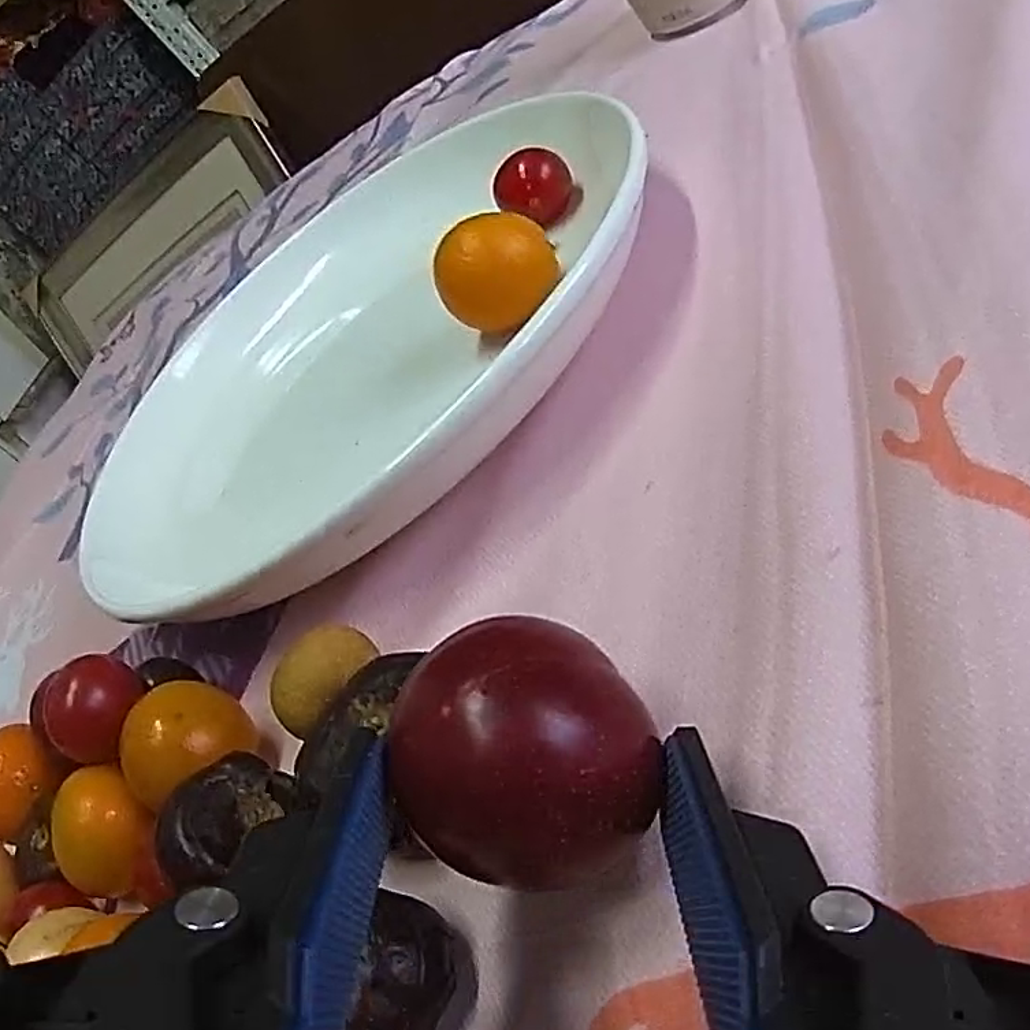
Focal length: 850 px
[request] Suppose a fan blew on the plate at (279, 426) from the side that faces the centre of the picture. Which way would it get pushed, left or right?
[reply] left
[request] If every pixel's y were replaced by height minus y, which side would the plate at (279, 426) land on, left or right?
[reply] left
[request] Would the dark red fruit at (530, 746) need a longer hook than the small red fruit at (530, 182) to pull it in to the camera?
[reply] no
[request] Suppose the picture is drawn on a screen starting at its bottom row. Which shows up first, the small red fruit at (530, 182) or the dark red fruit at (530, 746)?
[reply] the dark red fruit
